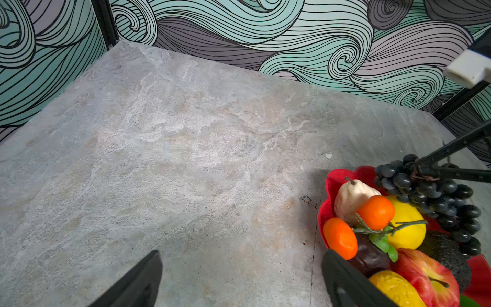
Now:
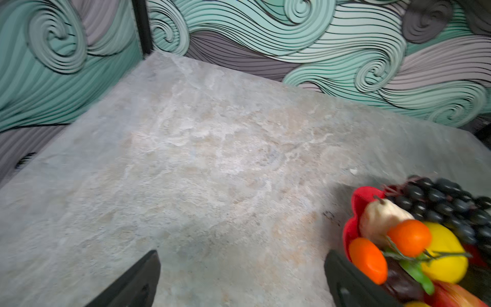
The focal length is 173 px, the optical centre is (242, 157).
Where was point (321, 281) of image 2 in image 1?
[300, 262]
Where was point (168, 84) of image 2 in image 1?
[136, 76]
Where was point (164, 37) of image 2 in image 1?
[129, 25]
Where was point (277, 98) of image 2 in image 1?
[254, 88]
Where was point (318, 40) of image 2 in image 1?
[291, 27]
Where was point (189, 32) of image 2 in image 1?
[156, 20]
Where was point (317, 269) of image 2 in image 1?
[297, 252]
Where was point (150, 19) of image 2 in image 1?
[111, 5]
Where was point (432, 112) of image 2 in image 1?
[398, 95]
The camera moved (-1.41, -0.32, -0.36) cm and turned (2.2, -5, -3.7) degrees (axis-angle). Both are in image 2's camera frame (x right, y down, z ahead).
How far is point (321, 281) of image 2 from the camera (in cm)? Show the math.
In image 1: (300, 262)
Lens distortion: small, but non-square pixels can throw off triangulation
Depth ≈ 23.1 cm
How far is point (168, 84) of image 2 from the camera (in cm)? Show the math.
In image 1: (136, 76)
Lens distortion: small
Corrected for the turn = (136, 76) rotated by (-2.2, 5, 3.7) degrees = (162, 82)
Disparity in x = 162 - 168 = -6 px, too small to triangulate
Depth ≈ 43.9 cm
